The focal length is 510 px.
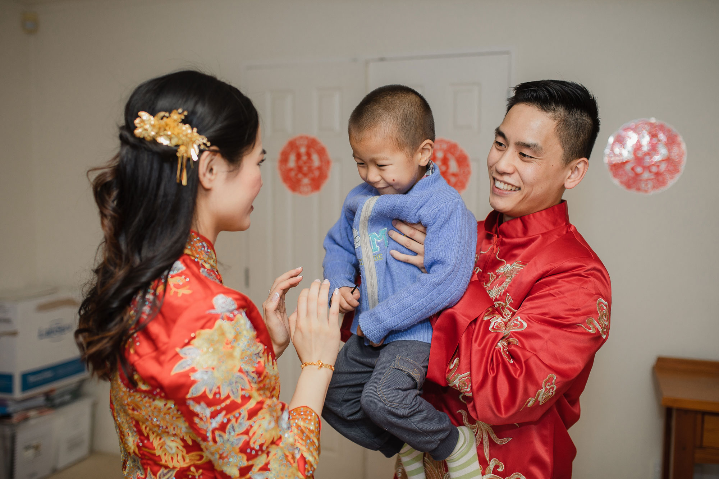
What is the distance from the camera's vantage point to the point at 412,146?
60.9 inches

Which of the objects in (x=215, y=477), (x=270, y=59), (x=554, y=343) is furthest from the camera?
(x=270, y=59)

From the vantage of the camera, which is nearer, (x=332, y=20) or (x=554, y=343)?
(x=554, y=343)

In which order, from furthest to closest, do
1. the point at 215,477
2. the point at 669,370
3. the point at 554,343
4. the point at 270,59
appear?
the point at 270,59 > the point at 669,370 > the point at 554,343 > the point at 215,477

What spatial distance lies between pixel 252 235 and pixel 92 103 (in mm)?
1559

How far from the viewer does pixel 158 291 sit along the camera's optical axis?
103 cm

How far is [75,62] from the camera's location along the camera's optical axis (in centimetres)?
367

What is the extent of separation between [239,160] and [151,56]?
285 cm

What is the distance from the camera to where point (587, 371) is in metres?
1.48

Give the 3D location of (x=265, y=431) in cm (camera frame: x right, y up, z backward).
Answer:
(-19, -38, -102)

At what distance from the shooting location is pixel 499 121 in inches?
113

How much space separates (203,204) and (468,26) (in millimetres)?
2299

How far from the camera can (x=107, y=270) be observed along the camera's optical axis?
1.08m

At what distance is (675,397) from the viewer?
2287mm

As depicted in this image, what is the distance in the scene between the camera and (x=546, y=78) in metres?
2.83

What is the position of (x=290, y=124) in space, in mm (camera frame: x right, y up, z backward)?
(-440, 736, -3260)

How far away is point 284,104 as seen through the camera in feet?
10.7

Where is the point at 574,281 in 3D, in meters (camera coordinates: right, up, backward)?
(0.58, -0.11, -1.37)

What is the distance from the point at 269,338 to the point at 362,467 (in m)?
2.45

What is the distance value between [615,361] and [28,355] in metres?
3.49

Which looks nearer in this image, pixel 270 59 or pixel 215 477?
pixel 215 477

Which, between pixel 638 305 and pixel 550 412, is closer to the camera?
pixel 550 412

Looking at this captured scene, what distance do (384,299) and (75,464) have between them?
315 centimetres
